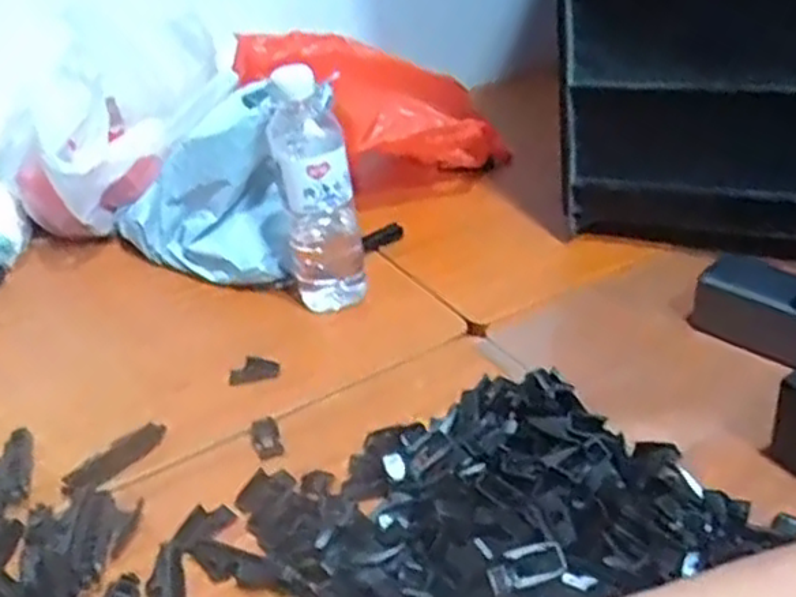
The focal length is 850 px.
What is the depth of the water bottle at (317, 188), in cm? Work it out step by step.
Edge pixels: (293, 63), (340, 309)
True size ≈ 21.3 cm
Size in the image = √((340 − 293)² + (309 − 63)²) = 250 px
Distance from the camera = focal length × true size ÷ size in the image = 850 × 21.3 ÷ 250 = 72.4 cm
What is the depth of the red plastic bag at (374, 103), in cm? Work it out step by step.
Edge pixels: (233, 57), (506, 162)
True size ≈ 32.4 cm
Size in the image = √((506 − 233)² + (162 − 57)²) = 292 px
Distance from the camera = focal length × true size ÷ size in the image = 850 × 32.4 ÷ 292 = 94.3 cm
